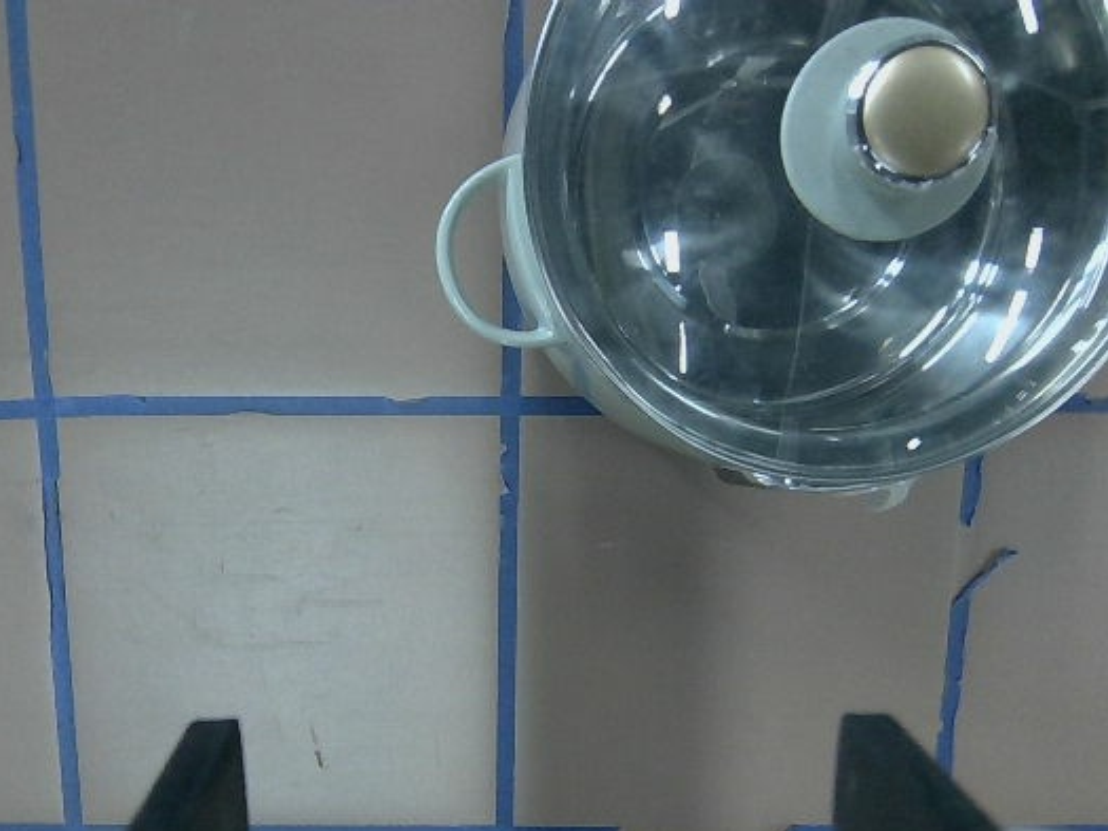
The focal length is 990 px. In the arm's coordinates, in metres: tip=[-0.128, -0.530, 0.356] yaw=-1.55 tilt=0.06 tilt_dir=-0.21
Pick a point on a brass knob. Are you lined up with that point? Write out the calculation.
Brass knob: at (925, 104)
Spot straight below the gripper: (496, 476)
Offset right in the picture: about 0.126 m
Offset up in the picture: about 0.133 m
Picture right, in the arm's axes = (cos(yaw), sin(yaw)) = (cos(-1.55), sin(-1.55)) = (0.021, -1.000)
Picture up, in the arm's axes = (-sin(yaw), cos(yaw)) = (1.000, 0.021)
Move = offset right * picture right + offset up * picture up = 0.126 * (0.021, -1.000) + 0.133 * (1.000, 0.021) = (0.136, -0.123) m
Target = tip + move = (-0.128, -0.530) + (0.136, -0.123) = (0.008, -0.653) m
Distance to move = sqrt(0.136^2 + (-0.123)^2) = 0.183 m
Lined up (within 0.02 m)? 0.183 >= 0.02, so no
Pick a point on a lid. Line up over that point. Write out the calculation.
Lid: at (790, 300)
Spot straight below the gripper: (496, 476)
Offset right in the picture: about 0.132 m
Offset up in the picture: about 0.083 m
Picture right, in the arm's axes = (cos(yaw), sin(yaw)) = (cos(-1.55), sin(-1.55)) = (0.021, -1.000)
Picture up, in the arm's axes = (-sin(yaw), cos(yaw)) = (1.000, 0.021)
Move = offset right * picture right + offset up * picture up = 0.132 * (0.021, -1.000) + 0.083 * (1.000, 0.021) = (0.086, -0.130) m
Target = tip + move = (-0.128, -0.530) + (0.086, -0.130) = (-0.042, -0.660) m
Distance to move = sqrt(0.086^2 + (-0.130)^2) = 0.156 m
Lined up before the move (within 0.02 m)? 0.156 >= 0.02, so no
